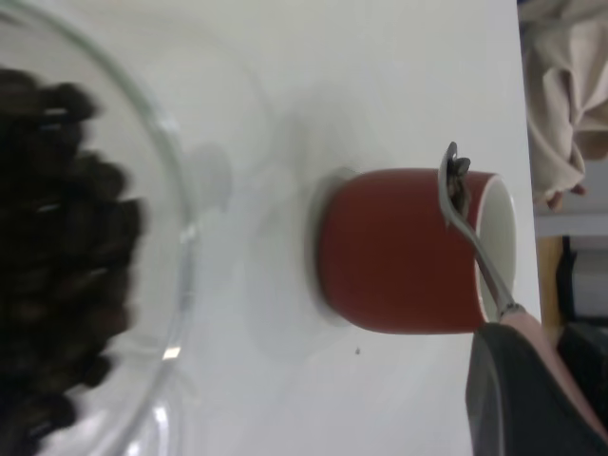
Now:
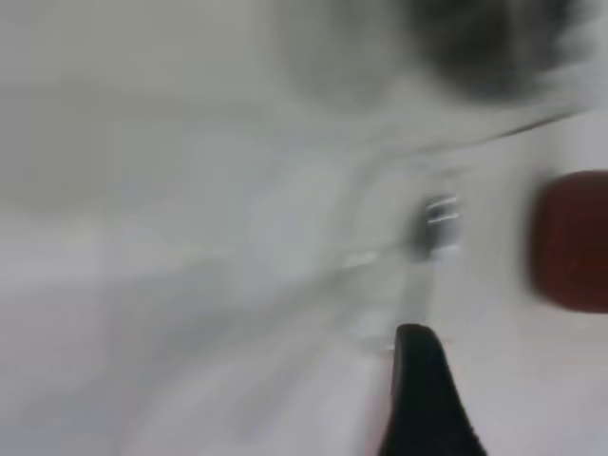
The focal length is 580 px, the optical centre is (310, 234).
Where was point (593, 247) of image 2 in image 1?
[393, 290]
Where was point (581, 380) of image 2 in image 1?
[435, 340]
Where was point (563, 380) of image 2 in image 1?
[412, 359]
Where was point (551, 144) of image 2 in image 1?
[352, 129]
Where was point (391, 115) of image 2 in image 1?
hidden
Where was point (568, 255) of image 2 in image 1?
[370, 297]
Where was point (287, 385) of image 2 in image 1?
out of view
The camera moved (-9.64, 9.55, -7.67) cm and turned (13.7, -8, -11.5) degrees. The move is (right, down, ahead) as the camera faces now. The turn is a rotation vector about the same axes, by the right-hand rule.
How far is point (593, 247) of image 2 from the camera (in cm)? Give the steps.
In image 1: (393, 290)
Lens distortion: small
Corrected for the turn = (393, 290) rotated by (-13.7, 8, 11.5) degrees = (456, 465)
Shift in y = 465 - 247 = 218 px
Pixels from centre = 465 - 234 = 231 px
Depth = (focal length * move down - pixels from centre * move ahead) / shift = (580 * 9.55 - 231 * (-7.67)) / 218 = (5539 - (-1771.77)) / 218 = 7310.77 / 218 = 33.5 cm
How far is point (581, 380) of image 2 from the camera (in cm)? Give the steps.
In image 1: (435, 340)
Lens distortion: small
Corrected for the turn = (435, 340) rotated by (-13.7, 8, 11.5) degrees = (495, 536)
Shift in y = 536 - 380 = 156 px
Pixels from centre = 536 - 234 = 302 px
Depth = (focal length * move down - pixels from centre * move ahead) / shift = (580 * 9.55 - 302 * (-7.67)) / 156 = (5539 - (-2316.34)) / 156 = 7855.34 / 156 = 50.4 cm
